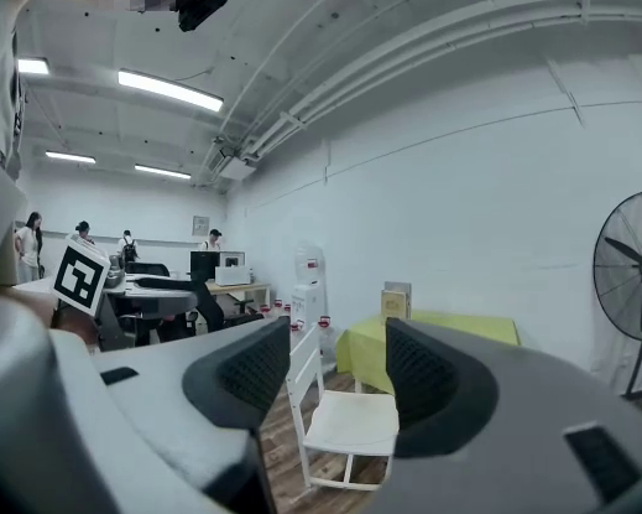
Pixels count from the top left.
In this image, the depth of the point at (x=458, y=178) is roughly 1123 mm.
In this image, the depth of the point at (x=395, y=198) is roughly 1547 mm.
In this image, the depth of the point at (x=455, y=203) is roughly 1163 mm.
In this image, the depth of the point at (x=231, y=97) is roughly 2299 mm.
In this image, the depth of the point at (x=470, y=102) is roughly 924 mm.
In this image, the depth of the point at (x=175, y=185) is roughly 4944 mm.
